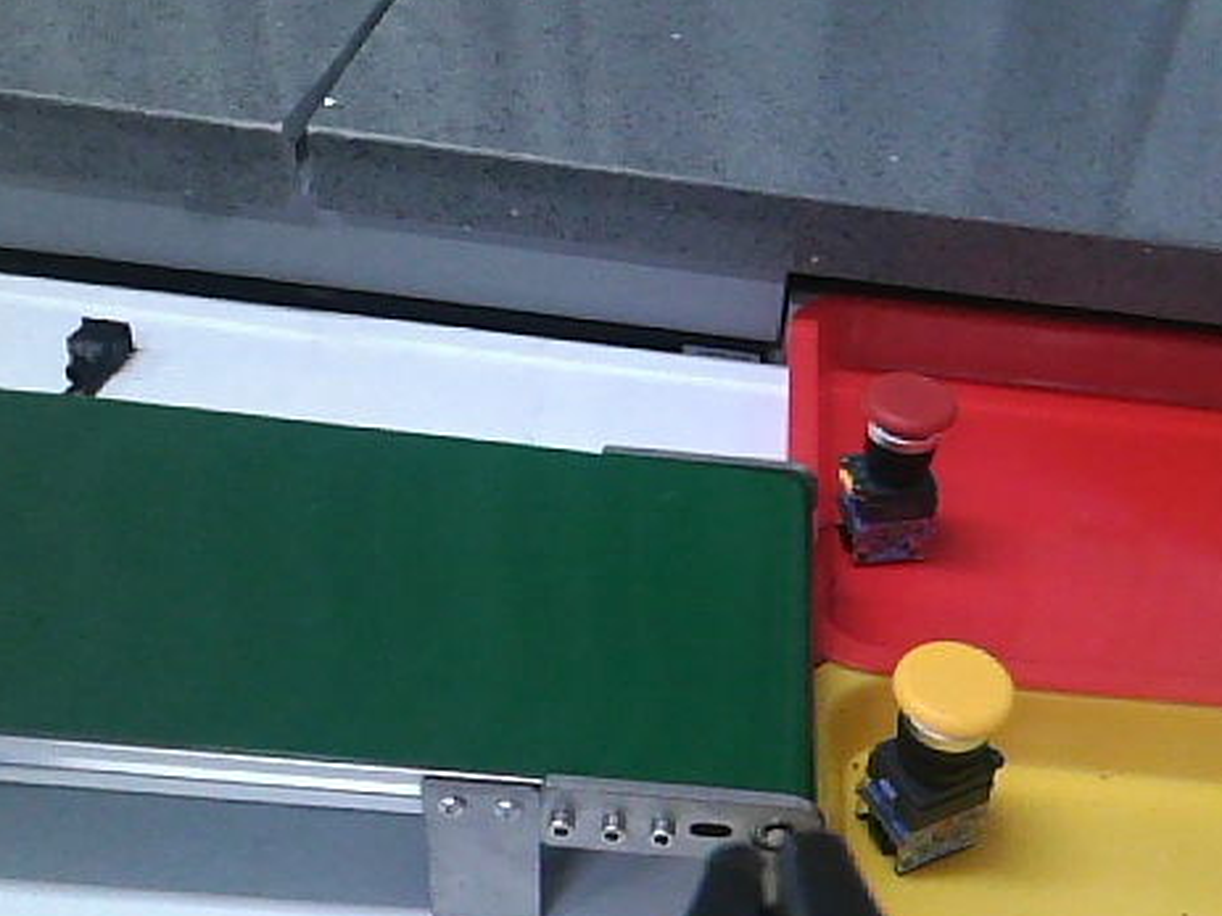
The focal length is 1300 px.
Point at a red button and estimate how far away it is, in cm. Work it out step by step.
Position in the image: (914, 407)
Edges: (864, 406), (956, 406)
Apparent span = 956 − 864 = 92 px
Physical span ≈ 3.6 cm
Distance = focal length × physical span / apparent span = 1300 × 3.6 / 92 = 50.9 cm
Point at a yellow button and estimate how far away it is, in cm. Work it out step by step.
Position in the image: (954, 690)
Edges: (910, 649), (990, 729)
Apparent span = √((990 − 910)² + (729 − 649)²) = 113 px
Physical span ≈ 3.6 cm
Distance = focal length × physical span / apparent span = 1300 × 3.6 / 113 = 41.4 cm
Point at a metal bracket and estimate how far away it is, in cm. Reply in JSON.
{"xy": [492, 827], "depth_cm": 37.3}
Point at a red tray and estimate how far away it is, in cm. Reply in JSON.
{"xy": [1189, 518], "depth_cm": 59.1}
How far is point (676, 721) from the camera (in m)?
0.39
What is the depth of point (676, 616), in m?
0.42
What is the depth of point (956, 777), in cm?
40.8
